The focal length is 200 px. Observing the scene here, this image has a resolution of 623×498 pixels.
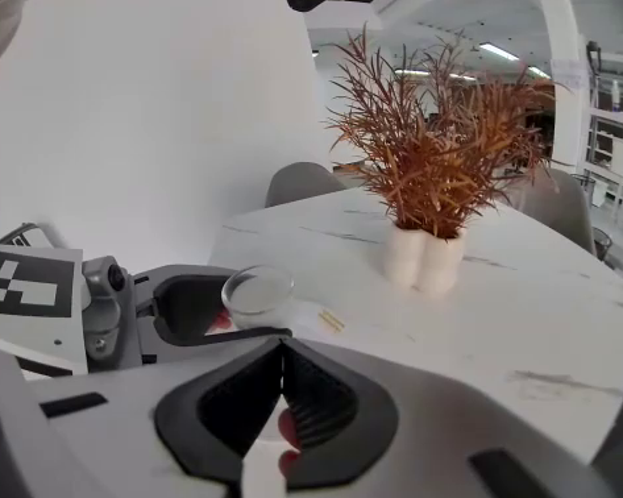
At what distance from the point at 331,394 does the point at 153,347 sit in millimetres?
101

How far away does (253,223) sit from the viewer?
48.8 centimetres

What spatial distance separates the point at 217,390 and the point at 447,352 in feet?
0.704

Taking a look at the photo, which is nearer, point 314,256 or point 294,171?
point 314,256

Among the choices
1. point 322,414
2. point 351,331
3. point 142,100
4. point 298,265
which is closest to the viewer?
point 322,414

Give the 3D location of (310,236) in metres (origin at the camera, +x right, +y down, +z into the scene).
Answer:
(-0.002, -0.025, 0.394)

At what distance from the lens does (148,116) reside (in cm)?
57.5

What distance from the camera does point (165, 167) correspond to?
0.686 metres

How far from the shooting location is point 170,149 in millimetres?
678

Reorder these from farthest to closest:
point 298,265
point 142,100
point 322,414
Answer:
point 142,100 > point 298,265 > point 322,414

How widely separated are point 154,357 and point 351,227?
14.62 inches

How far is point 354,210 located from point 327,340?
12.89 inches

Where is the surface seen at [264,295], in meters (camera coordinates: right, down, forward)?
(-0.035, 0.036, 0.144)

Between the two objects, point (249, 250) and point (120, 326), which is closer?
point (120, 326)

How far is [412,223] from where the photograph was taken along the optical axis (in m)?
0.208

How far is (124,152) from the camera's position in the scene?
1.829 feet

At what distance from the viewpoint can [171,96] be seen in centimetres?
60.9

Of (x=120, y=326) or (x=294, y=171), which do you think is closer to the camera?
(x=120, y=326)

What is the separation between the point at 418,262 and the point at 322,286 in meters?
0.128

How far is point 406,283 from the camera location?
25.1 centimetres

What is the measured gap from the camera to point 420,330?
20.2 cm

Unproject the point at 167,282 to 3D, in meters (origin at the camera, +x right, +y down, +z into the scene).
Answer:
(-0.115, 0.028, 0.134)

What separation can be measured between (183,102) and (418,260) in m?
1.049
